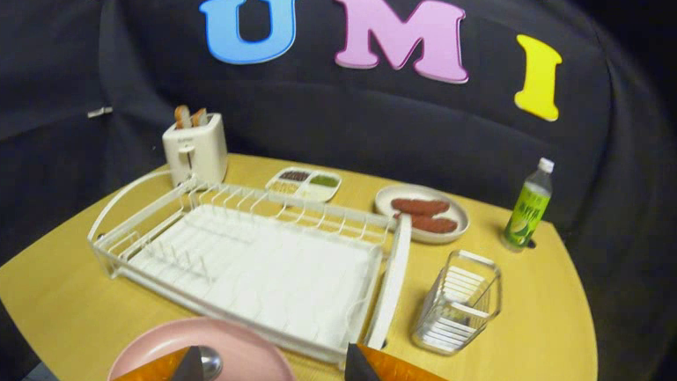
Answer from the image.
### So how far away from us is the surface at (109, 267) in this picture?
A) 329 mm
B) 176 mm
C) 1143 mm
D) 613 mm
A

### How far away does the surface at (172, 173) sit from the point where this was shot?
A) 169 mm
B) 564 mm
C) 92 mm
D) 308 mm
B

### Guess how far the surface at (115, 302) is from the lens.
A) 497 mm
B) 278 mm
B

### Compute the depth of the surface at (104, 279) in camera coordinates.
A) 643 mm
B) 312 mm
B

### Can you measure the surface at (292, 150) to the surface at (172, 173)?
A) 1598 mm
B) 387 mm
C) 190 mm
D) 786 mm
B

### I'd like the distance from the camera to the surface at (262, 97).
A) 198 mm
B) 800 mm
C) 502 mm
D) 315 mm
B

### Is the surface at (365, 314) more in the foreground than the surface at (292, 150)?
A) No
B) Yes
B

